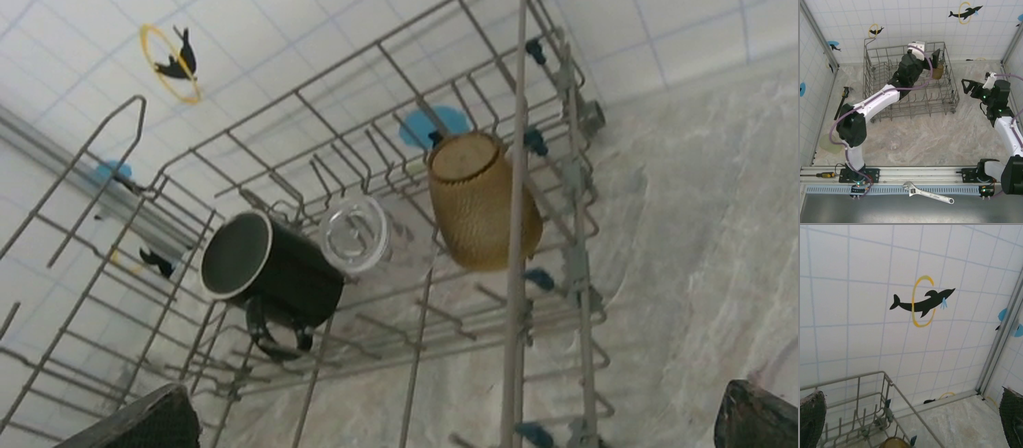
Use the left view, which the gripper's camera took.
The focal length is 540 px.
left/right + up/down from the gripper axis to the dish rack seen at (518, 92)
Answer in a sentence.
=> Slide 3.7 cm to the right and 0.3 cm up.
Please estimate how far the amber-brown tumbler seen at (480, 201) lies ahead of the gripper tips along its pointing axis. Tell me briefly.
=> About 23.9 cm along the axis.
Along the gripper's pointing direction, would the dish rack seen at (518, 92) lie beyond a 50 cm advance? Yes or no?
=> no
